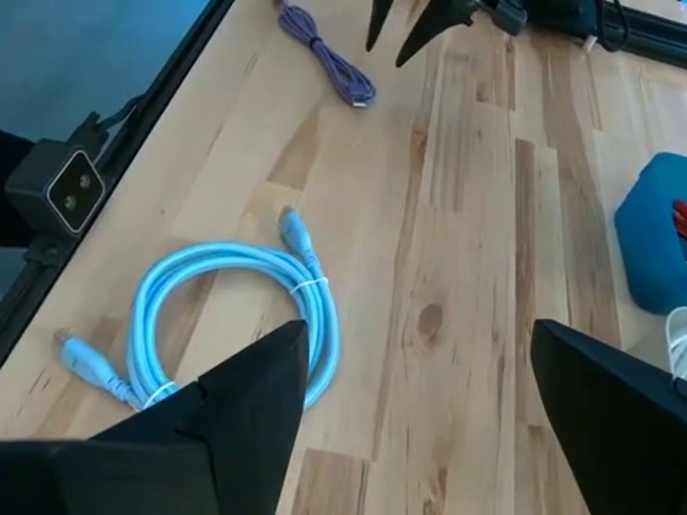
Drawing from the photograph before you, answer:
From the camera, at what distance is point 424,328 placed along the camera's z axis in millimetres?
327

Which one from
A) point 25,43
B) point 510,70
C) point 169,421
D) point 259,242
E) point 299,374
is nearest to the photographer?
point 169,421

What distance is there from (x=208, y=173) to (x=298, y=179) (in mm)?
70

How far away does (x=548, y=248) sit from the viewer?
380 mm

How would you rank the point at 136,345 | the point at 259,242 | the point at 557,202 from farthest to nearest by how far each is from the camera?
the point at 557,202, the point at 259,242, the point at 136,345

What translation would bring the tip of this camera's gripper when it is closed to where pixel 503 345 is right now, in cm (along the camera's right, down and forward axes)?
(9.6, 4.5, 22.0)

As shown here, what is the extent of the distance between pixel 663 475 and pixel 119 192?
36.9 centimetres

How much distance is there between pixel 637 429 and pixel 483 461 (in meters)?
0.245

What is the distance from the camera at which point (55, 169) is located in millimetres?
292

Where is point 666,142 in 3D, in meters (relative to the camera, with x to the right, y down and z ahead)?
(0.355, -0.127, 0.478)

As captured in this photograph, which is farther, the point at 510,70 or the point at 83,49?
the point at 83,49

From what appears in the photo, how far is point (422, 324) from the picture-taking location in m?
0.329

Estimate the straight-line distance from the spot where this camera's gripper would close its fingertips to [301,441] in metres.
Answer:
0.199

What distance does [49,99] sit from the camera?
143.1 cm

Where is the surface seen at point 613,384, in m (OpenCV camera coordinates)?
(0.044, 0.021, 0.071)

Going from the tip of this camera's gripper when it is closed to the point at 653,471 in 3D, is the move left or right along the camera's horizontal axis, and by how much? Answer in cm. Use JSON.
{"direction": "right", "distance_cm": 2.5}

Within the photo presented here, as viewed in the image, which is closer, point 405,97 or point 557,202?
point 557,202

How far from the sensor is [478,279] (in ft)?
1.164

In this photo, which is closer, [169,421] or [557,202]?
[169,421]

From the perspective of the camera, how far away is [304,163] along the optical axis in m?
0.393

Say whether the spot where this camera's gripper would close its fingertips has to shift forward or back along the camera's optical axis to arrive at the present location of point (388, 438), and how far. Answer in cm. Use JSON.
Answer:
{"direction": "forward", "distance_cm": 17.7}

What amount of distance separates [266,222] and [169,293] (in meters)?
0.086

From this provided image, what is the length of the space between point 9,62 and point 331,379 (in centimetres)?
170.0

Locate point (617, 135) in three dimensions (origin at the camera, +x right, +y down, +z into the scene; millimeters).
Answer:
(295, -132, 473)

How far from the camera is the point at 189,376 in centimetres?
29.1

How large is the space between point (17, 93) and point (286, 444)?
1.715m

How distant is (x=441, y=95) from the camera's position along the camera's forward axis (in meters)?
0.466
